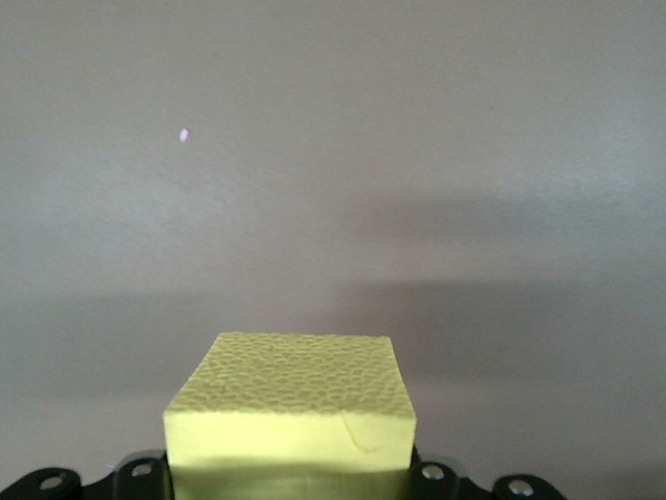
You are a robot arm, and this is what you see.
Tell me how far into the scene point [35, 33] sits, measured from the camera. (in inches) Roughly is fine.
12in.
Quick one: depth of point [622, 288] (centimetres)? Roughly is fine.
33cm.
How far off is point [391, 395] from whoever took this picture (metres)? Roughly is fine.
0.12m.
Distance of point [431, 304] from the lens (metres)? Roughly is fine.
0.33m.
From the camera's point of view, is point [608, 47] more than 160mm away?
Yes.
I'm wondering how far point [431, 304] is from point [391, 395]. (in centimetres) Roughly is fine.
23cm.
